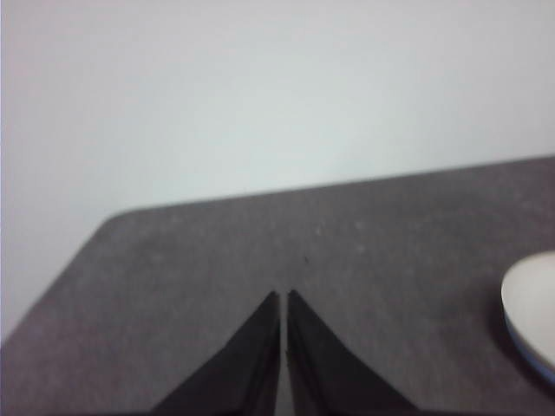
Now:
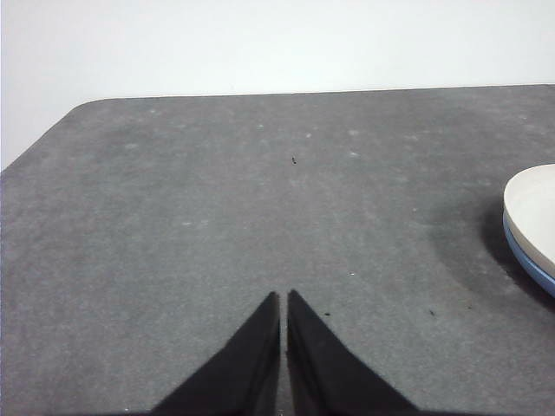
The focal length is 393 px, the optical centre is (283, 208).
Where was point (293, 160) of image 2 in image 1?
[305, 260]
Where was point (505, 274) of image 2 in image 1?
[515, 371]
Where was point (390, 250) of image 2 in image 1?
[403, 352]
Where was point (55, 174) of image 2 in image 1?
[90, 293]
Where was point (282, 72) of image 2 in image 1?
[289, 171]
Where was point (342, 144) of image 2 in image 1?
[349, 238]
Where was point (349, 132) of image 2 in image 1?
[356, 225]
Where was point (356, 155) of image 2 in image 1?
[364, 249]
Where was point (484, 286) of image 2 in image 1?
[494, 384]
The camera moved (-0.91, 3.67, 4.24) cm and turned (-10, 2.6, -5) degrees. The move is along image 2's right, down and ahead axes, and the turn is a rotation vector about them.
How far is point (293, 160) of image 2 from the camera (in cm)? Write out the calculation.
Match in image 1: (305, 260)
Lens distortion: small
With the camera's turn undone = (305, 260) rotated by (10, -2.6, 5) degrees = (285, 192)
Parallax in y = 192 - 160 = 32 px
Pixels from centre = 192 - 208 = -16 px
Depth = (focal length * move down - pixels from centre * move ahead) / parallax = (393 * 3.67 - (-16) * 4.24) / 32 = (1442.31 - (-67.84)) / 32 = 1510.15 / 32 = 47.2 cm
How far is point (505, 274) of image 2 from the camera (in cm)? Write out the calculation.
Match in image 1: (515, 371)
Lens distortion: small
With the camera's turn undone = (515, 371) rotated by (10, -2.6, 5) degrees = (468, 309)
Parallax in x = 468 - 505 = -37 px
Pixels from centre = 468 - 283 = 185 px
Depth = (focal length * move right - pixels from centre * move ahead) / parallax = (393 * (-0.91) - 185 * 4.24) / (-37) = (-357.63 - 784.4) / (-37) = -1142.03 / (-37) = 30.9 cm
